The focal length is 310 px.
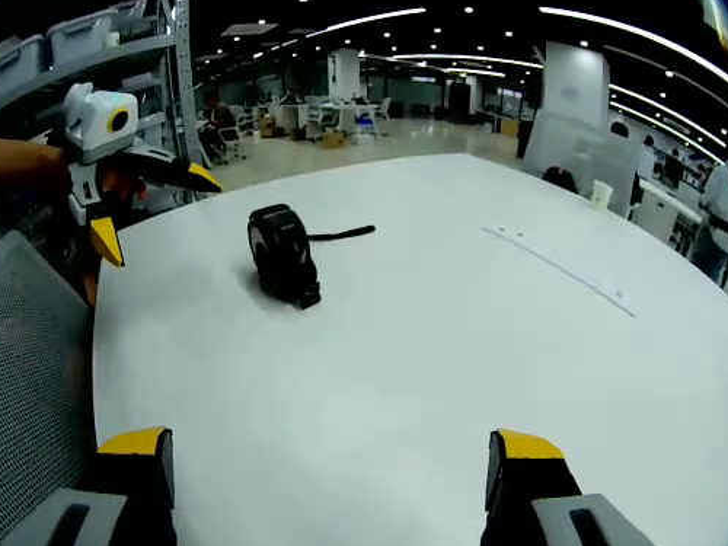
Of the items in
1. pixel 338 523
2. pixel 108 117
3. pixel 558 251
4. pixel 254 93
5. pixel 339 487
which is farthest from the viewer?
pixel 254 93

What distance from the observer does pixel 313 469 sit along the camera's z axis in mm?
166

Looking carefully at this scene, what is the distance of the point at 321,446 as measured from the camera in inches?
7.13

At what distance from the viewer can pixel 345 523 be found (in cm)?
13.7

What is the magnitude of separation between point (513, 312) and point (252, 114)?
566.3 cm

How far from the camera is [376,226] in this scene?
0.469 metres

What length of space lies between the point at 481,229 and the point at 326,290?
0.970 ft

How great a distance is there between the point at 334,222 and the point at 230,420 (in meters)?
0.347

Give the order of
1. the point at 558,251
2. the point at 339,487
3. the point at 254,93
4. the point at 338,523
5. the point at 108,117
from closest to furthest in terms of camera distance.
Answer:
1. the point at 338,523
2. the point at 339,487
3. the point at 108,117
4. the point at 558,251
5. the point at 254,93

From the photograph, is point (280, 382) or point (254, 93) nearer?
point (280, 382)

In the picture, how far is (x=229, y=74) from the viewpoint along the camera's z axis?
4.607m

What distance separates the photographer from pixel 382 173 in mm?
737

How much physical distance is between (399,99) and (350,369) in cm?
587.7

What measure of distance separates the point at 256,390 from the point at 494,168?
0.978m

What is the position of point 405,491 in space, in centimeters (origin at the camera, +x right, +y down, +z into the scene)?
(3.0, 13.5, 15.6)

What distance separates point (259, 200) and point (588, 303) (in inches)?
22.98

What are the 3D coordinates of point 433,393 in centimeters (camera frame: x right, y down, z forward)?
(5.5, 9.3, 22.2)

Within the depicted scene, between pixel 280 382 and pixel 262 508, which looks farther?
pixel 280 382

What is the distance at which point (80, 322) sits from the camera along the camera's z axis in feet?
0.802

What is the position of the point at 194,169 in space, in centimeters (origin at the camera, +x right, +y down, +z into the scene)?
(-16.9, -10.7, 26.6)

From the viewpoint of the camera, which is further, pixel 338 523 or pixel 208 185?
pixel 208 185

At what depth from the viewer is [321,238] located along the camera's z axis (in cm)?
42.7

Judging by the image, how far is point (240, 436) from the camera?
0.180 metres
